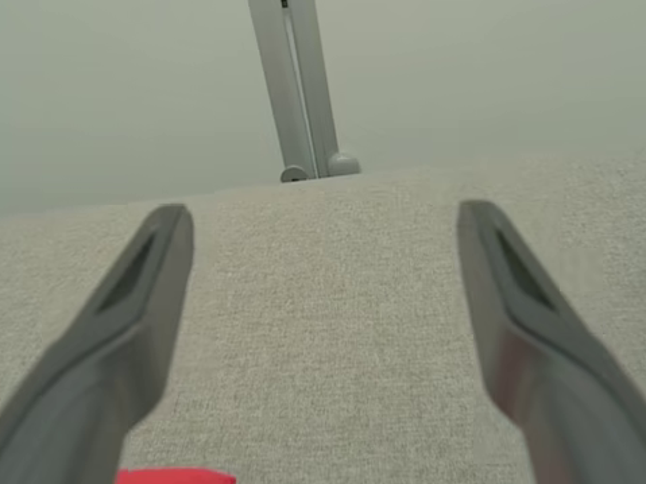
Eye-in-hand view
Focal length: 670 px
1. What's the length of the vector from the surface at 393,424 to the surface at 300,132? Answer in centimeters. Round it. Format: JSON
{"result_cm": 59}
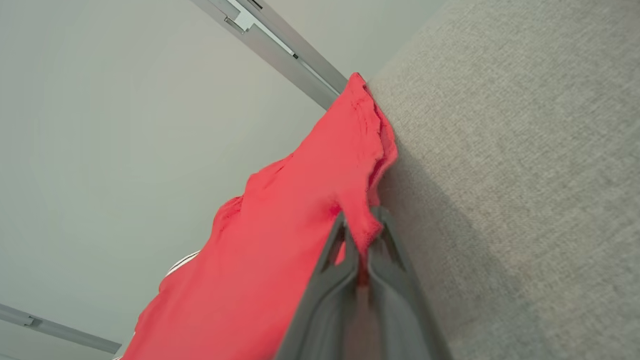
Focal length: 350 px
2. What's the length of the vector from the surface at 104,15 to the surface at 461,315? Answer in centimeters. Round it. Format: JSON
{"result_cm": 70}
